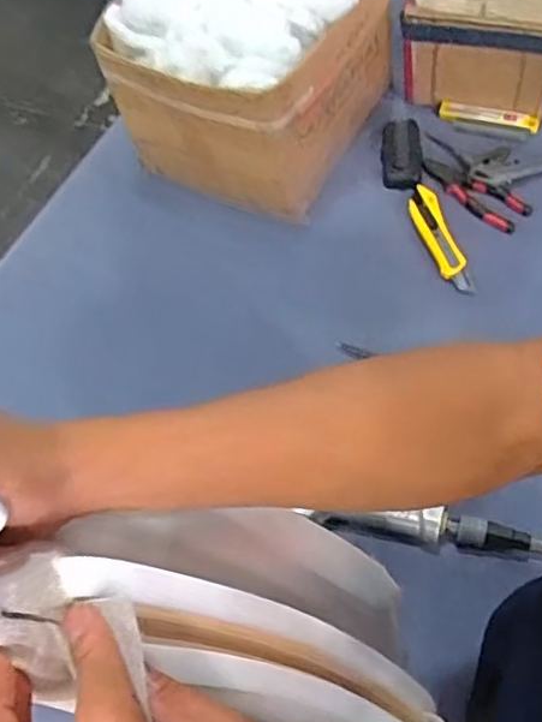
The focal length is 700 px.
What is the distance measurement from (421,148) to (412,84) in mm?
102

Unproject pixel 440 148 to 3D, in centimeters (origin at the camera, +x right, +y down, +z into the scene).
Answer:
(22.7, -27.9, 92.9)

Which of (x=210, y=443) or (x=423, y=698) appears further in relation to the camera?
(x=423, y=698)

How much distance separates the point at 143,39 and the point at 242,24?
0.374 ft

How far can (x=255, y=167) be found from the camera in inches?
33.57

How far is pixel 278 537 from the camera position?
418mm

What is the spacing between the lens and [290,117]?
802 mm

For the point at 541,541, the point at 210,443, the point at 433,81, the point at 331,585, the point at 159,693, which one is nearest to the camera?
the point at 159,693

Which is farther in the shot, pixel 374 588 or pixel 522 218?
pixel 522 218

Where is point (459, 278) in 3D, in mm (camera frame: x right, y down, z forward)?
(230, -99, 831)

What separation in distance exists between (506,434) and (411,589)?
1.216ft

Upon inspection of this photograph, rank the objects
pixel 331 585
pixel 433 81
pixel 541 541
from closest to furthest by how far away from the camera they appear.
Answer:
pixel 331 585
pixel 541 541
pixel 433 81

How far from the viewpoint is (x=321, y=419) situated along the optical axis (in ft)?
1.07

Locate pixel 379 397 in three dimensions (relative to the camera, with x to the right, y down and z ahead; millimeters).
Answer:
(53, 18, 331)

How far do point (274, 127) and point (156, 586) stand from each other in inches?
23.96

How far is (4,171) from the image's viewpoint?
2191 mm

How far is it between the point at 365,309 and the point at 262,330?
12.4 centimetres

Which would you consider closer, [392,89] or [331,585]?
[331,585]

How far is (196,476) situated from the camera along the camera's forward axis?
0.32 metres

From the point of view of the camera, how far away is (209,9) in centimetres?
81.6

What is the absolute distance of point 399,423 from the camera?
324 mm

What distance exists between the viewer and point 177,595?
1.028 feet

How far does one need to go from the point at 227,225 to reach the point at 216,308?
13.0 centimetres
